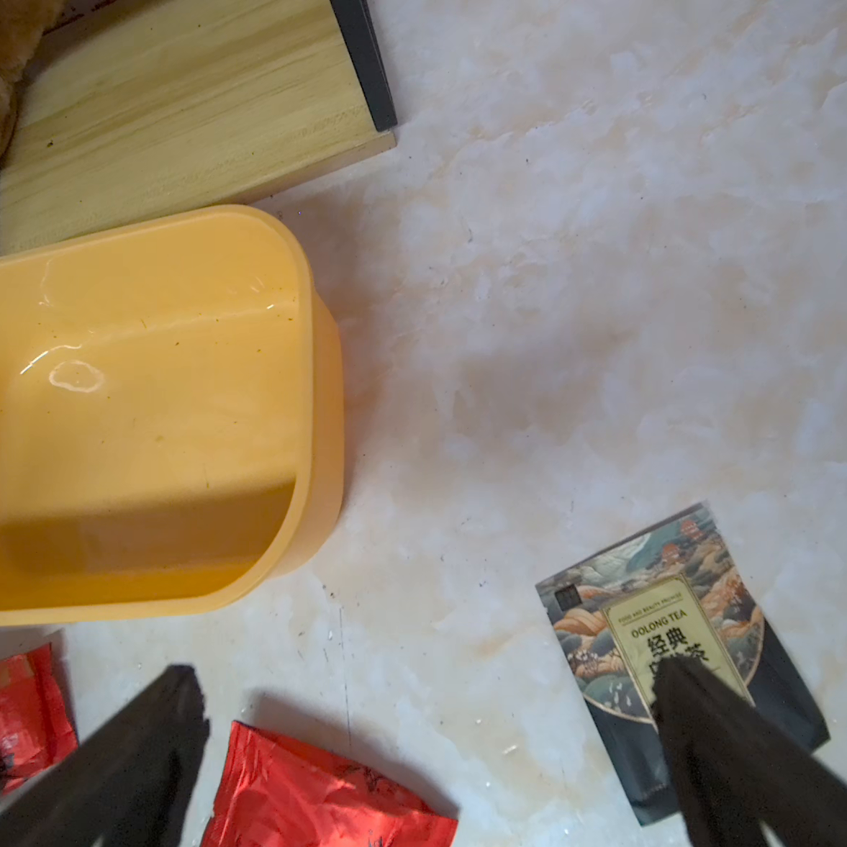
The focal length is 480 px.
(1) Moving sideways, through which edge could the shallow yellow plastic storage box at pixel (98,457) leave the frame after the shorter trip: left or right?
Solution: left
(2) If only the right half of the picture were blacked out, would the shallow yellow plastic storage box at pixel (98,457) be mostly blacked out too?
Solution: no
